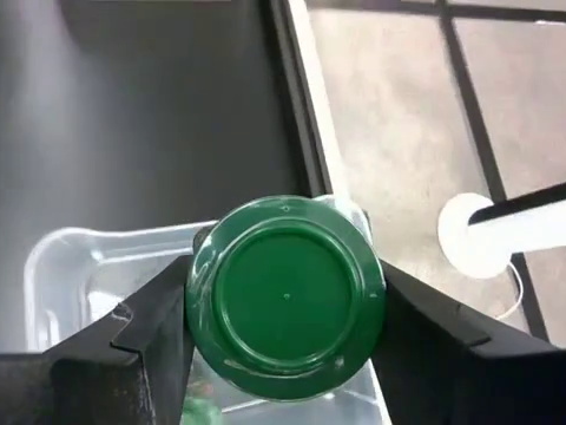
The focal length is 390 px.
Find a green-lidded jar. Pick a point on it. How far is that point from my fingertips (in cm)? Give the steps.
Where the fingertips would meet: at (285, 276), depth ≈ 10.9 cm
Green-lidded jar: at (285, 294), depth ≈ 8.4 cm
Ahead = object depth - fingertip depth = 8.4 - 10.9 = -2.5 cm
Right of the fingertips ≈ -0.2 cm
Down from the fingertips ≈ 0.0 cm
Distance = √(ahead² + right² + down²) = √((-2.5)² + (-0.2)² + 0.0²) = 2.5 cm
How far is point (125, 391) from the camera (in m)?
0.054
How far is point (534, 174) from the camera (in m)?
1.517
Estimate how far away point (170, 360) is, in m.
0.074
